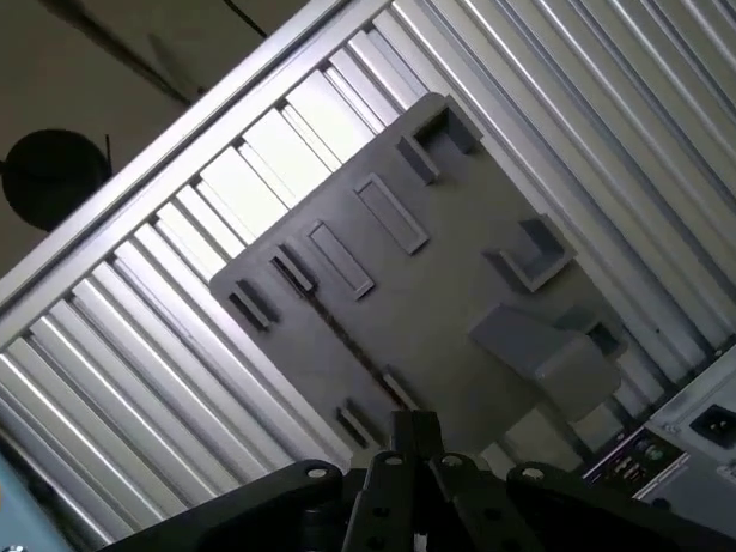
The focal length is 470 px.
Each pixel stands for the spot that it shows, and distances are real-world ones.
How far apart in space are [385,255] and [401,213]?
3.0 cm

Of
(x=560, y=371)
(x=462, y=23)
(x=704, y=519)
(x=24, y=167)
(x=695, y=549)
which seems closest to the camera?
(x=695, y=549)

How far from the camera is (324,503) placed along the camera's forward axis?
0.355 ft

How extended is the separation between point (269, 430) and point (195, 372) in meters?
0.067

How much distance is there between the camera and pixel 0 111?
1097mm

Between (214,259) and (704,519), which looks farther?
(214,259)

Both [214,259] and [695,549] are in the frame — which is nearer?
[695,549]

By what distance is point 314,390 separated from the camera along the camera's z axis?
327 millimetres

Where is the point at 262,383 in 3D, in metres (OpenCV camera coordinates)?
(-0.075, 0.076, 0.334)

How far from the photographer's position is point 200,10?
1083mm

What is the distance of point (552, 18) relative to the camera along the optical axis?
32.5 centimetres

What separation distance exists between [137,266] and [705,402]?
1.339ft

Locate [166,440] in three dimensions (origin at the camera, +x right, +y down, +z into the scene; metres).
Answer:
(-0.143, 0.117, 0.335)

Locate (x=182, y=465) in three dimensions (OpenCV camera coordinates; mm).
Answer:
(-133, 135, 336)

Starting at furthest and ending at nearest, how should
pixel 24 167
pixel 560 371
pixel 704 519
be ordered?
pixel 24 167
pixel 704 519
pixel 560 371

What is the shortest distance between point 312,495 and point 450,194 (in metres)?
0.250

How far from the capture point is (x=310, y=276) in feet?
1.053

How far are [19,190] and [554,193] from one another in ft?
3.944

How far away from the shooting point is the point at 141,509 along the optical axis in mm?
336

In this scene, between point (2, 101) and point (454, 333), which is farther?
point (2, 101)

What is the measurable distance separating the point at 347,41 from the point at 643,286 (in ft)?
0.891

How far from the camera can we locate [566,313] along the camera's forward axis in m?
0.329

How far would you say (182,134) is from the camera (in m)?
0.321
